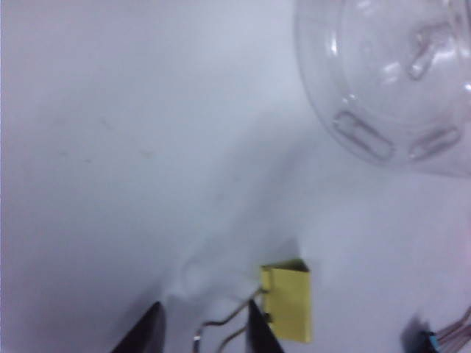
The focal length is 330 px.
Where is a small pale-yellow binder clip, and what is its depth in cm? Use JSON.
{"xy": [285, 279], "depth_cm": 11.0}
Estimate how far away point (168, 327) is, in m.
0.107
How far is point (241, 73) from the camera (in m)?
0.106
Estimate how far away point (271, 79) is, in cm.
11.0
